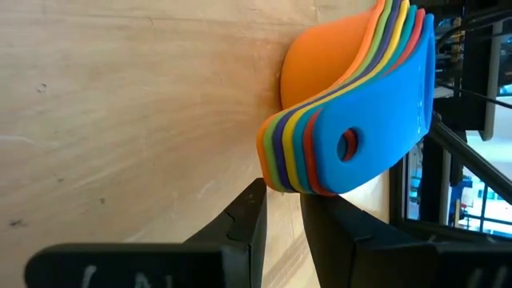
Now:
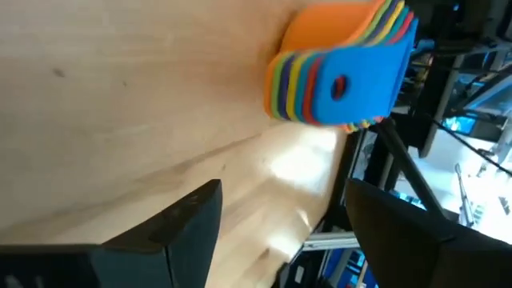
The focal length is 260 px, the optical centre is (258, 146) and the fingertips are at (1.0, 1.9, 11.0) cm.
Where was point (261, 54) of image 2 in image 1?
[260, 104]
